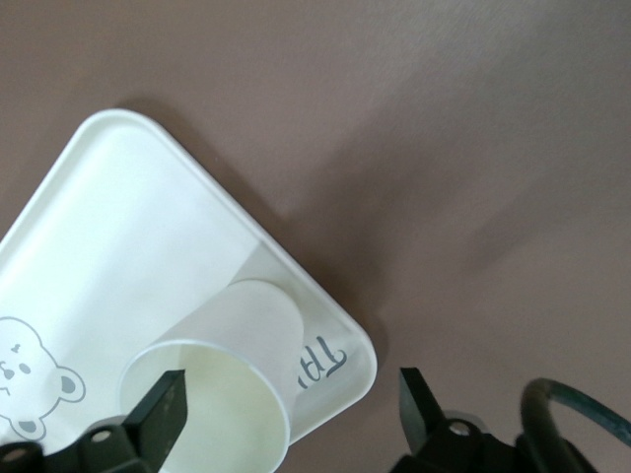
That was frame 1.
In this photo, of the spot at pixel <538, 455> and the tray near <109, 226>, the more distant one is the tray near <109, 226>.
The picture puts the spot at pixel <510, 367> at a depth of 22.4 centimeters.
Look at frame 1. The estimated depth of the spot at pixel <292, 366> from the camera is 16.8 centimeters.
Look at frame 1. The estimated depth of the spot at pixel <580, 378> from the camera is 22.0 centimeters.
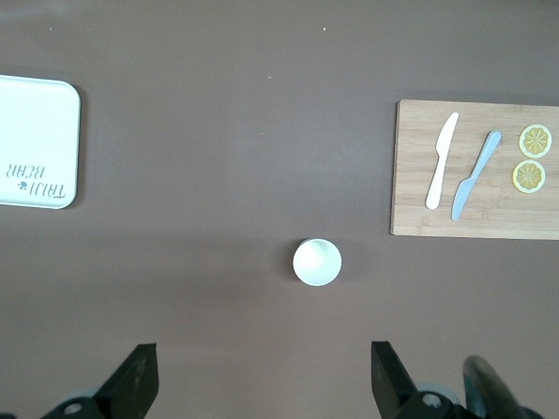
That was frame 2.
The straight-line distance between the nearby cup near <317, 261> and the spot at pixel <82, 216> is 42.6 centimeters.
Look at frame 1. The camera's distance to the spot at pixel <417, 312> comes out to 22.3 centimeters.
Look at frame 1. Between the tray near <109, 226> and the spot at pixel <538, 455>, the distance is 23.6 centimeters.
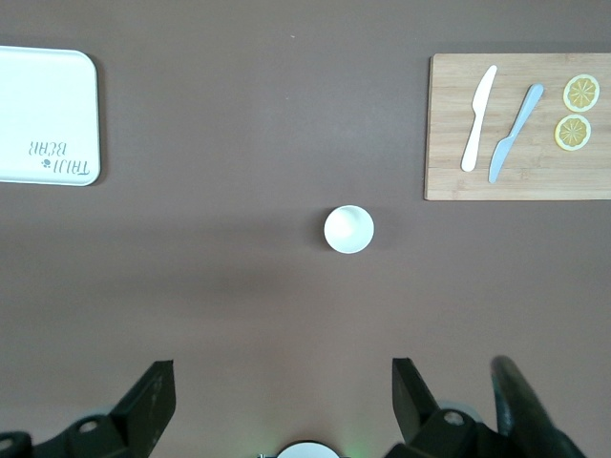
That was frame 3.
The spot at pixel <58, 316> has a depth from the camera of 68.7 centimeters.
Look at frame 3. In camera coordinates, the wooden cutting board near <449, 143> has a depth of 62.0 centimeters.
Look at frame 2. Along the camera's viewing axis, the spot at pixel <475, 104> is 63.4 centimeters out.
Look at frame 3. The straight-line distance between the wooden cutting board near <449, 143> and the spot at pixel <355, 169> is 16.2 centimeters.
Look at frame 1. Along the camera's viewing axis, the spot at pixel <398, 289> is 22.0 centimeters out.
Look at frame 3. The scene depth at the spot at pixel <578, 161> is 62.7 centimeters.
